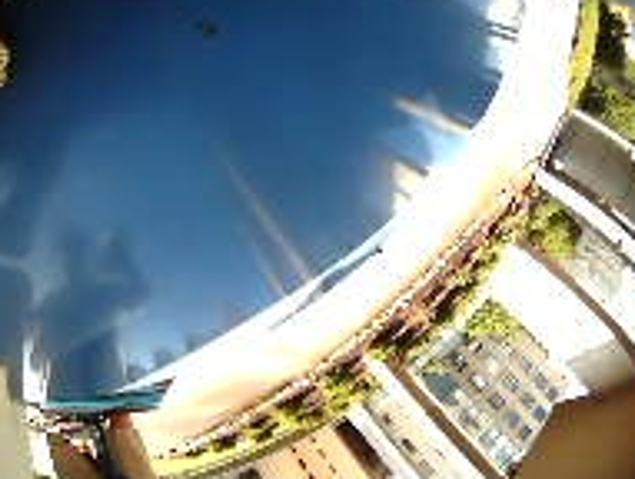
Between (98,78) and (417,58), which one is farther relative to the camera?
(417,58)

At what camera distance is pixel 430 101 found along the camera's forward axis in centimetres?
17.4

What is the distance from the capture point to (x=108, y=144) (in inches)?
2.79

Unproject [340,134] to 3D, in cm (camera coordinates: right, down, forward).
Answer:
(1.5, -6.1, 14.1)

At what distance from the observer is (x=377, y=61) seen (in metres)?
0.120

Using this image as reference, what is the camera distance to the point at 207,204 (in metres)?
0.119

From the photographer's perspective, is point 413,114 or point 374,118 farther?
point 413,114

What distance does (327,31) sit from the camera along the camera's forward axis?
92mm

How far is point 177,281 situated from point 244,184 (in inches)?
2.97

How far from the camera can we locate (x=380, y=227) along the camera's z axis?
0.840 ft

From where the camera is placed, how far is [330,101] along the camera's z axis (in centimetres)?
12.1

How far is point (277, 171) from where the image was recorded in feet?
0.431

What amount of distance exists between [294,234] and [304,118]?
85mm

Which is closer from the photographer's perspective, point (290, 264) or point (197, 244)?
point (197, 244)

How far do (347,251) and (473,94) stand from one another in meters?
0.210

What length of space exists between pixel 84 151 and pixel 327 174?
0.435 ft

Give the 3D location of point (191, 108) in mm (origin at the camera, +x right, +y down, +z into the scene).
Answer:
(-50, -51, 82)

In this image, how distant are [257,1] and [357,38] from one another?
0.189 feet

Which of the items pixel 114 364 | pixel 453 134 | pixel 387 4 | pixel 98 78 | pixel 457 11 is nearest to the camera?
pixel 98 78

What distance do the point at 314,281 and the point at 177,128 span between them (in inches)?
7.47

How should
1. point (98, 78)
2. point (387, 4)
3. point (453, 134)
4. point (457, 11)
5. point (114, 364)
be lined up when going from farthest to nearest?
point (453, 134)
point (114, 364)
point (457, 11)
point (387, 4)
point (98, 78)

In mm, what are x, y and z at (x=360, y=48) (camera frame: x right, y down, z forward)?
(27, -98, 108)

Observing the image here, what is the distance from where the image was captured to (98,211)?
85 mm
